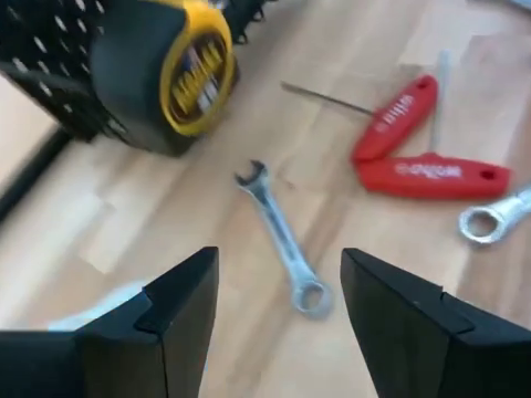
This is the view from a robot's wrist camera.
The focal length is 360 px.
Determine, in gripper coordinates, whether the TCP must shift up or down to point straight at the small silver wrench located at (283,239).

down

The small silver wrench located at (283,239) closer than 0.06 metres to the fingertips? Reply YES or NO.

NO

